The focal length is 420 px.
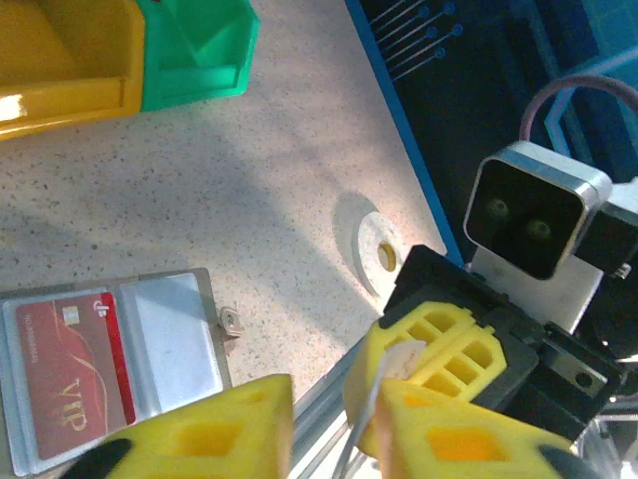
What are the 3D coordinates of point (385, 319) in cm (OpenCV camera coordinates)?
(2.6, 3.1, 16.5)

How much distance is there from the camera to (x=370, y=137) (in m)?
0.630

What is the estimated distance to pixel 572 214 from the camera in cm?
14.5

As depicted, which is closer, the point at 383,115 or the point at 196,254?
the point at 196,254

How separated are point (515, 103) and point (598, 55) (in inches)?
4.84

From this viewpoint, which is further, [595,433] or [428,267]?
[595,433]

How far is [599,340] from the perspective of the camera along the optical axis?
0.212 metres

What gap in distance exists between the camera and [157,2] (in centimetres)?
38.4

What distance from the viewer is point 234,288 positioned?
0.367 metres

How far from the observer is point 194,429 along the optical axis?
0.231 ft

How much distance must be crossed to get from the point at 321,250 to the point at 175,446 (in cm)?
40.5

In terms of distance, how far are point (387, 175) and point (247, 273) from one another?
329 millimetres

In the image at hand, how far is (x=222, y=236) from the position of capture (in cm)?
37.3

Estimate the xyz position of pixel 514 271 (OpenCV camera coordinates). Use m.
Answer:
(0.086, 0.014, 0.183)

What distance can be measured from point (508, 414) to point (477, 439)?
12.9 cm

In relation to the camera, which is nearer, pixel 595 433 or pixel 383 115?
pixel 383 115

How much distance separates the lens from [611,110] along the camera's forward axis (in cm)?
59.9

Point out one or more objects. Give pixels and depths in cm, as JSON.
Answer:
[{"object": "red card", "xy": [63, 367], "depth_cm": 24.5}, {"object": "single card holder", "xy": [174, 337], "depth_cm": 30.4}]
